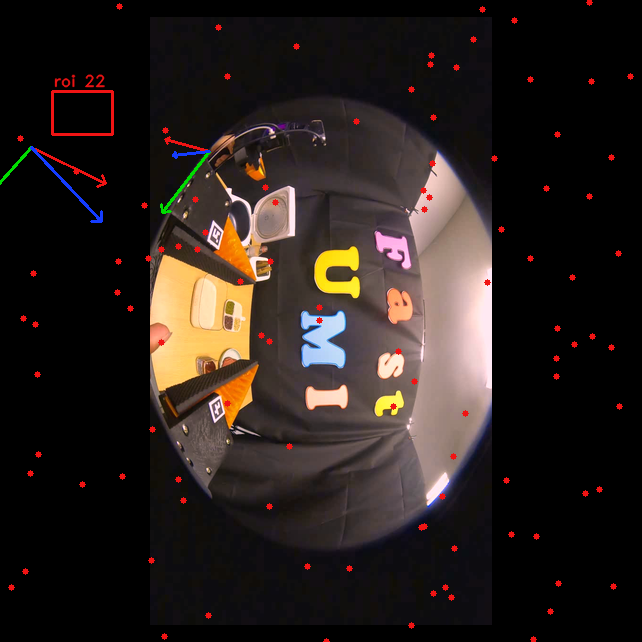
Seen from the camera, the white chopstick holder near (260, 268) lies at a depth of 67.5 centimetres.
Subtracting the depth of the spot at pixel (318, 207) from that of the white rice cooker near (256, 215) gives -31.6 centimetres.
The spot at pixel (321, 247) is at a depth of 88.1 centimetres.
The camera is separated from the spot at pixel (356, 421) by 89.5 centimetres.
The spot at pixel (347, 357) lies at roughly 91.8 centimetres from the camera.
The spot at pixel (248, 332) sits 83.0 centimetres from the camera.
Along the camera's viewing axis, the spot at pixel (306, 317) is 93.4 centimetres out.
